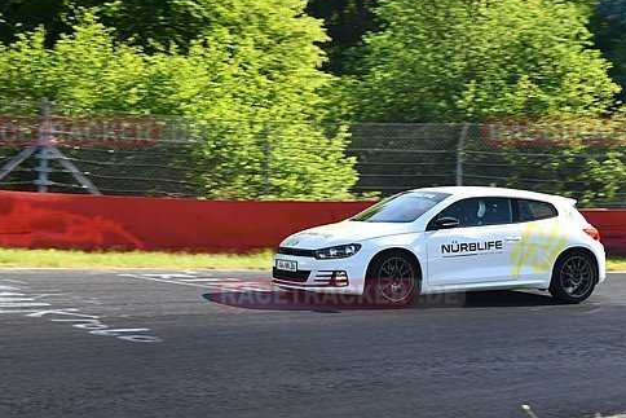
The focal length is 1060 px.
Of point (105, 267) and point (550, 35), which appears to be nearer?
point (105, 267)

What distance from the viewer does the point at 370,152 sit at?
20309mm

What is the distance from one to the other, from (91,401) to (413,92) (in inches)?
899

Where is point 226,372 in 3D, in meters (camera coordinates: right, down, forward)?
(-0.68, 1.28, 8.44)

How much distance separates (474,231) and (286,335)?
11.0 feet

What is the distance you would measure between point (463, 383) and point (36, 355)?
346 centimetres

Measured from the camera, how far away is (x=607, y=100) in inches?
1122

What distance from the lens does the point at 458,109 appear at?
92.4 ft

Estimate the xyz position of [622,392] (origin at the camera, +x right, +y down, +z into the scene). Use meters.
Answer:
(2.37, 1.41, 8.12)

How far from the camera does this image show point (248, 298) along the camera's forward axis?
1257 centimetres

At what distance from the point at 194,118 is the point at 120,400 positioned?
505 inches

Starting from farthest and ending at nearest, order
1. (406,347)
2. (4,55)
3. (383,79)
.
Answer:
(383,79) > (4,55) > (406,347)

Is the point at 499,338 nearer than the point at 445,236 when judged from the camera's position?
Yes

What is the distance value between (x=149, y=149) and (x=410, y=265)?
350 inches

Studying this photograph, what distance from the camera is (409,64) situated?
29650 mm

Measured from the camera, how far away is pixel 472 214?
12.6 metres

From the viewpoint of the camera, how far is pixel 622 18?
1805 inches

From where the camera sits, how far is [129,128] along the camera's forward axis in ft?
64.6

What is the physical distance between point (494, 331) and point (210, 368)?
335 centimetres

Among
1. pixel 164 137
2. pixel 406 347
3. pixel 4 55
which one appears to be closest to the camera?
pixel 406 347

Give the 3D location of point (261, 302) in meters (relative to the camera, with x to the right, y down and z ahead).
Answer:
(-0.59, 1.07, 12.29)

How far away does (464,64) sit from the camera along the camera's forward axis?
95.5 feet

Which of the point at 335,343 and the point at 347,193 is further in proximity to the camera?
the point at 347,193
